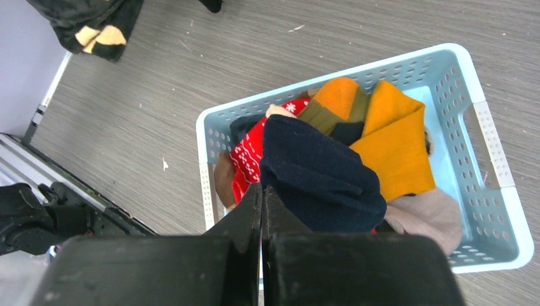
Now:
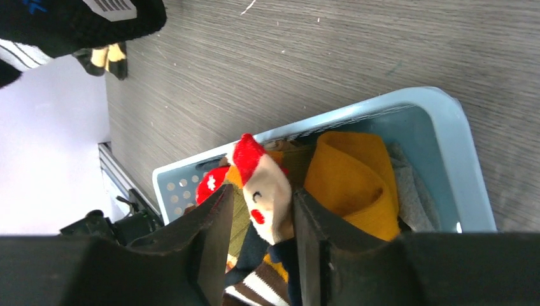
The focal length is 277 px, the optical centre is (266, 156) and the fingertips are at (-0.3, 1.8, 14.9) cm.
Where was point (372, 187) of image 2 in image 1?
[414, 104]
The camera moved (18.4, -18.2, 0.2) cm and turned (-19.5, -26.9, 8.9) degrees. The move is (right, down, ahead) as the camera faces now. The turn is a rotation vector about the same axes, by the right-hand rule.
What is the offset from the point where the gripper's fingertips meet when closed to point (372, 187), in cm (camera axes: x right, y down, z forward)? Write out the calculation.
In image 1: (414, 104)
Lens distortion: small
Without the rotation = (414, 104) rotated by (19.5, 26.9, -8.9) degrees = (705, -138)
Disparity in x = 705 - 372 = 333 px
Pixels from centre = 705 - 266 = 439 px
Depth = (focal length * move right - pixels from centre * move ahead) / disparity = (277 * 18.4 - 439 * 0.2) / 333 = (5096.8 - 87.8) / 333 = 5009 / 333 = 15.0 cm
Right of the camera = (x - centre x) * depth / focal length = (372 - 266) * 15.0 / 277 = 5.7 cm
Down from the camera = (y - centre y) * depth / focal length = (187 - 156) * 15.0 / 277 = 1.7 cm
From the fingertips = (right, down, depth) - fingertips = (5.7, 1.7, 15.0) - (-0.3, 1.8, 14.9) = (6.0, -0.1, 0.1) cm
Between the fingers? no
